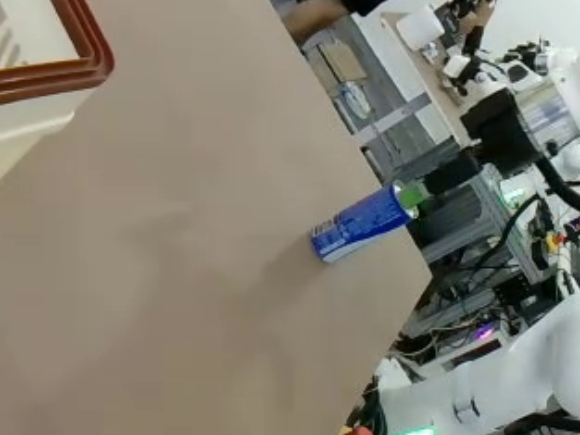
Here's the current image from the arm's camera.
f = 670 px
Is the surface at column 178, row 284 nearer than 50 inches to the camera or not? yes
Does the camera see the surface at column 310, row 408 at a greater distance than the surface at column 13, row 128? yes
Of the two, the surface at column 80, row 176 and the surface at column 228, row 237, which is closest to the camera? surface at column 80, row 176
